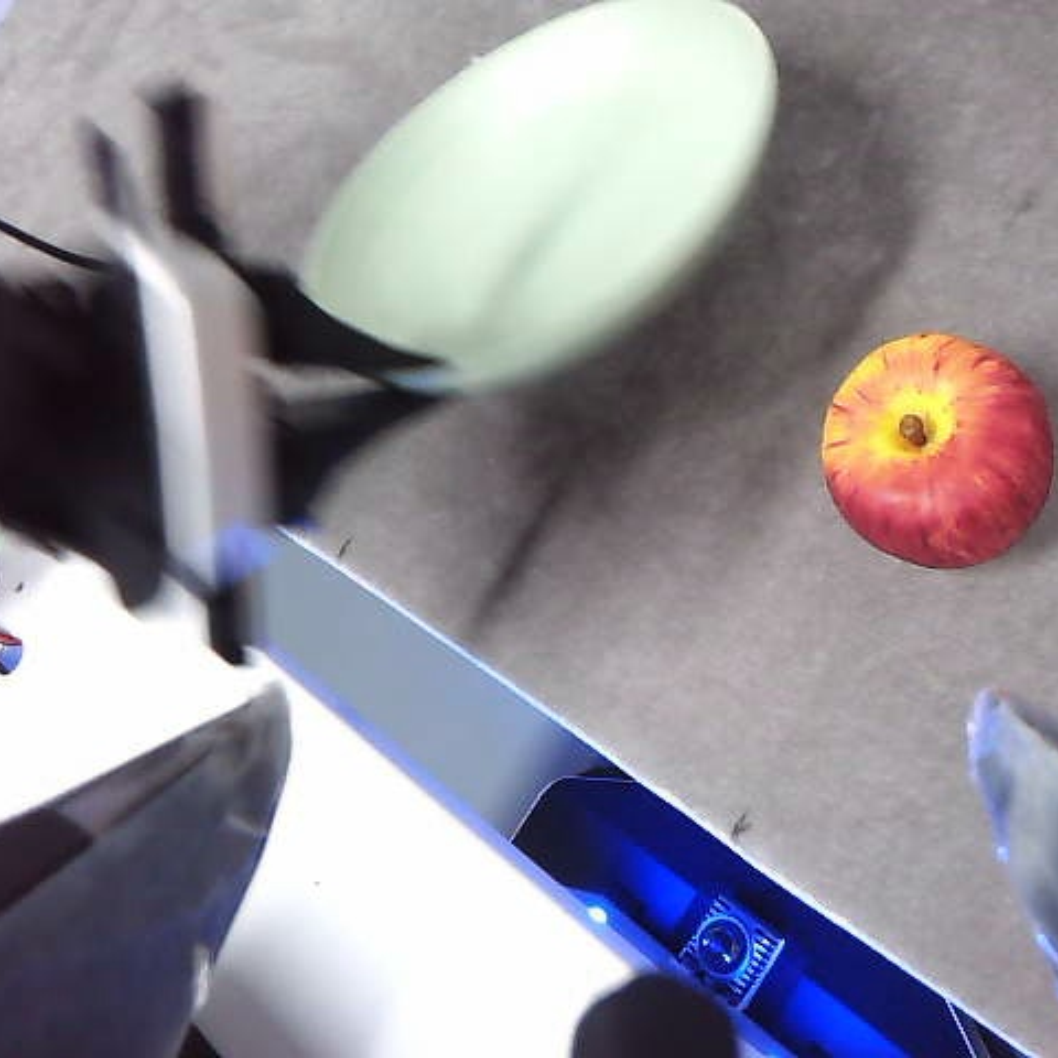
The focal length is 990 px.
1. What does the apple measure across in millimeters? A rough figure will do. Just the number.
66
